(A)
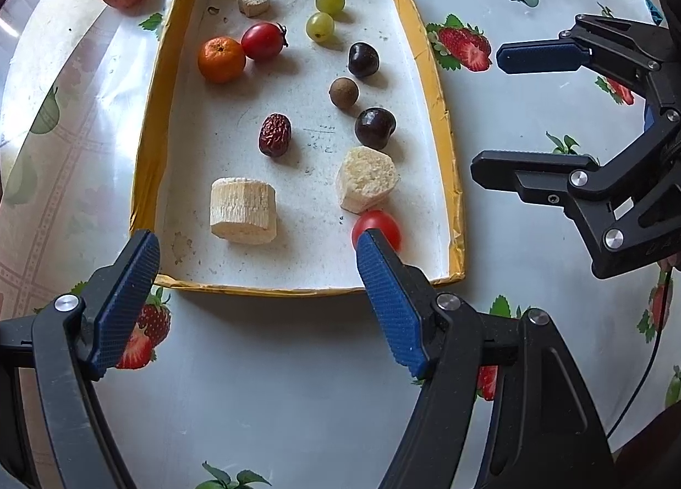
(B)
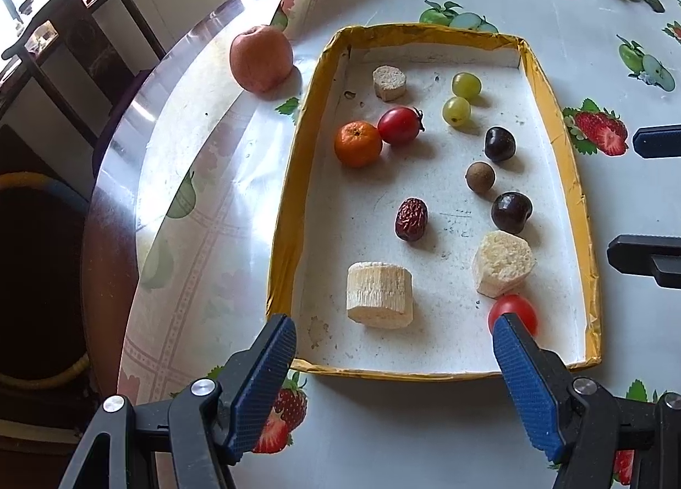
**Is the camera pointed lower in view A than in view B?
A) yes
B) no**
A)

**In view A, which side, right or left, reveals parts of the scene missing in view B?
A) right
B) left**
A)

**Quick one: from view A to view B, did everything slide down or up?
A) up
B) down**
B)

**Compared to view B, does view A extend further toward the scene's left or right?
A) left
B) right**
B)

